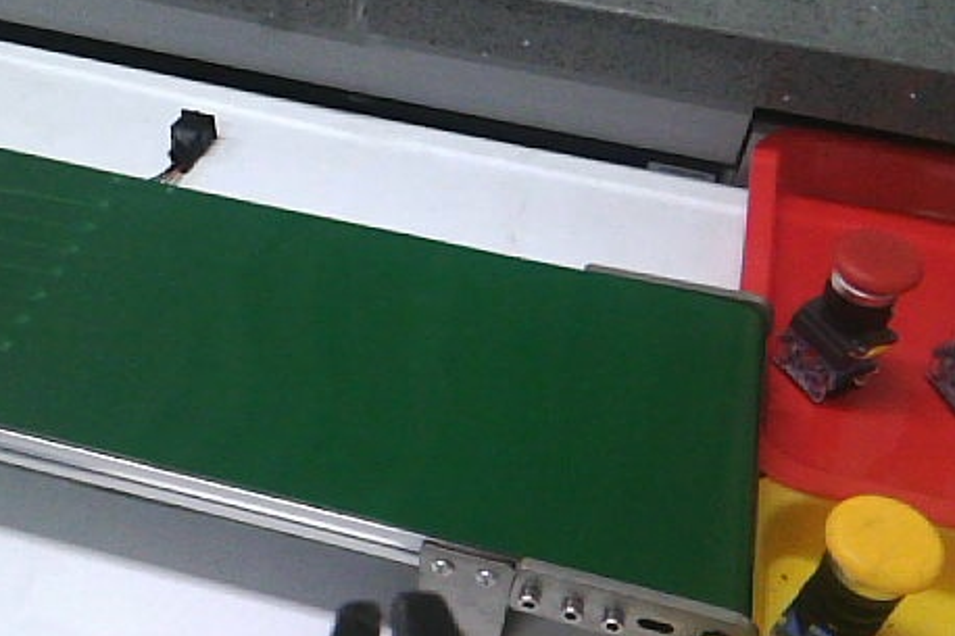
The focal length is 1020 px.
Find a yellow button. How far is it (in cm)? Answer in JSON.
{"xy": [885, 547], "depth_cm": 34.3}
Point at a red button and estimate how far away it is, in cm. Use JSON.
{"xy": [876, 261], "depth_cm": 43.2}
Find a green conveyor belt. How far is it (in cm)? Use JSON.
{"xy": [449, 393], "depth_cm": 39.1}
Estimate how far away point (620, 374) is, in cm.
40.0
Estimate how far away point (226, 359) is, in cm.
39.8
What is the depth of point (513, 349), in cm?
40.6
